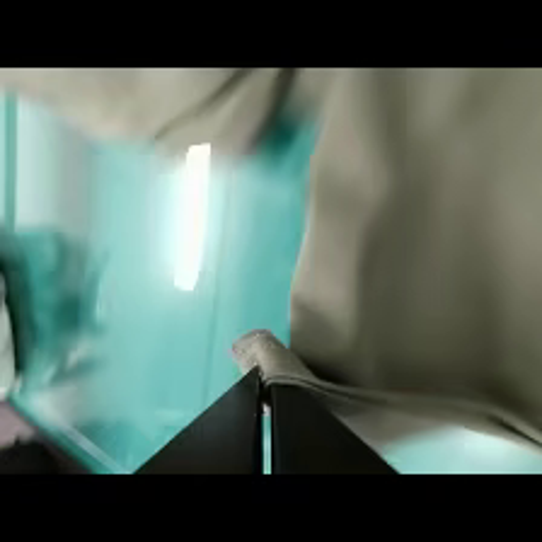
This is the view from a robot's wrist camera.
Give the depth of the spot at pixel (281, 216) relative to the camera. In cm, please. Roughly 26.4 cm.
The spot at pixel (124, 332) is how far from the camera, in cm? 37.6 cm from the camera.
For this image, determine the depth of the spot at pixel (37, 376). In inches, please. It's roughly 19.2 in from the lens.
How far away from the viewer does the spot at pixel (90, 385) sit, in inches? Around 16.6 in.
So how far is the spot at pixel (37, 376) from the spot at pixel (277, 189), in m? Roughly 0.320 m in a straight line.
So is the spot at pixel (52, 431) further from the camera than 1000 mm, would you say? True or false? False.
